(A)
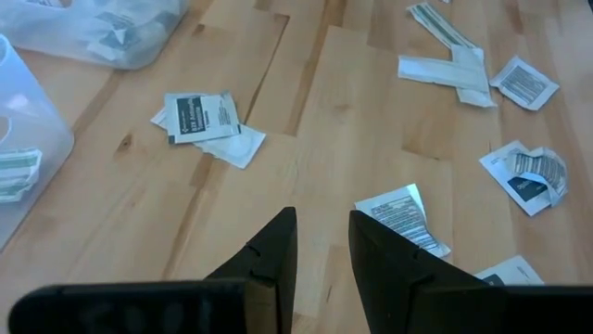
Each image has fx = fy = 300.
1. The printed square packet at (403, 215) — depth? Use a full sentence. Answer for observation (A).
From the lens, the printed square packet at (403, 215) is about 21.9 centimetres away.
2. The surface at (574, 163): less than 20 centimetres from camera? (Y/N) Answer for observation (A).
N
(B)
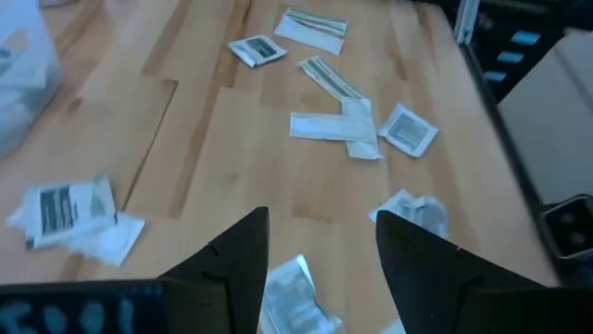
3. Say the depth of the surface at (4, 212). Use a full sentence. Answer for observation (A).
The distance from the camera to the surface at (4, 212) is 19.5 centimetres.
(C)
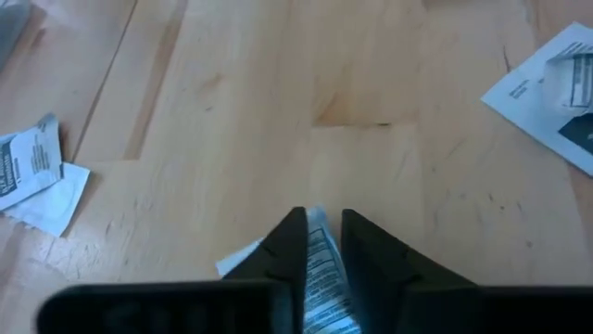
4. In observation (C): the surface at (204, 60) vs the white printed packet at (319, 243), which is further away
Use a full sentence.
Of the surface at (204, 60) and the white printed packet at (319, 243), the one farther from the camera is the surface at (204, 60).
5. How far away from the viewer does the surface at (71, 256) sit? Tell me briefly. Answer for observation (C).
The surface at (71, 256) sits 13.1 centimetres from the camera.
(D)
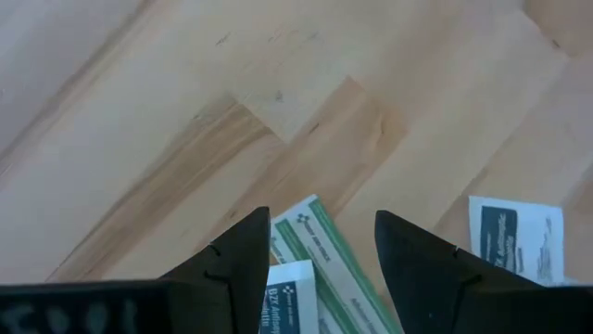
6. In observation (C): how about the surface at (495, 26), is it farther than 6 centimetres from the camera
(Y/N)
Y
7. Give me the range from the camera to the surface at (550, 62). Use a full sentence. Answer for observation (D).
The distance between the lens and the surface at (550, 62) is 16.3 centimetres.
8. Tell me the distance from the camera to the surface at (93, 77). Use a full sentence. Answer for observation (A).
The z-distance from the camera to the surface at (93, 77) is 26.3 centimetres.
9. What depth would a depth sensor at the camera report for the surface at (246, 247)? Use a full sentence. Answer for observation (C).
The surface at (246, 247) appears at a camera distance of 11.1 centimetres.
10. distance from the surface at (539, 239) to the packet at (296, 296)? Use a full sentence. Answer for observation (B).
A string stretched from the surface at (539, 239) to the packet at (296, 296) would measure 23.1 centimetres.
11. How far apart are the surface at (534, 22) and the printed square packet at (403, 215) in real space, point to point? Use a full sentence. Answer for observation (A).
The distance separating the surface at (534, 22) and the printed square packet at (403, 215) is roughly 32.3 centimetres.
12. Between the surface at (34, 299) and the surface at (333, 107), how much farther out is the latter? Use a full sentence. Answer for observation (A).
The surface at (333, 107) is more remote from the camera than the surface at (34, 299) by 23.2 centimetres.
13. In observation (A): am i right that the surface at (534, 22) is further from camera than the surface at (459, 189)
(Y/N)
Y
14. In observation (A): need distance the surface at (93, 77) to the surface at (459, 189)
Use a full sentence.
The distance separating the surface at (93, 77) and the surface at (459, 189) is roughly 32.5 centimetres.
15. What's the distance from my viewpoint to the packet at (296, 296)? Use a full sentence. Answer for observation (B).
From where the picture was taken, the packet at (296, 296) is about 21.2 centimetres away.
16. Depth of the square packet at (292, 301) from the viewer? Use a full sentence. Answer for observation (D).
The range from the camera to the square packet at (292, 301) is 14.7 centimetres.
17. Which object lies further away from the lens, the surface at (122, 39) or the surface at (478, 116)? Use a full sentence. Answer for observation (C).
Out of the surface at (122, 39) and the surface at (478, 116), the one further from the camera is the surface at (122, 39).
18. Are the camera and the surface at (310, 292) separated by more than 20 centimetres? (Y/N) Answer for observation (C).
N
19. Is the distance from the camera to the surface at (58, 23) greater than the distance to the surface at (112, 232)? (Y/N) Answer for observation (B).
Y
